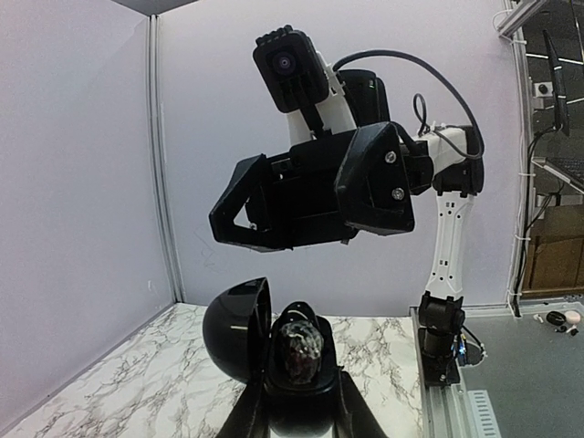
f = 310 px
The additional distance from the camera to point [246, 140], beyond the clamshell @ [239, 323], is 722 millimeters.
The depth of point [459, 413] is 396 millimeters.
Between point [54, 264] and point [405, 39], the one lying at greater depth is point [405, 39].
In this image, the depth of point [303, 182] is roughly 208 millimeters.
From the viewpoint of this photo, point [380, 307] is 802 millimeters away.
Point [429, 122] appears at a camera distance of 661 millimeters.
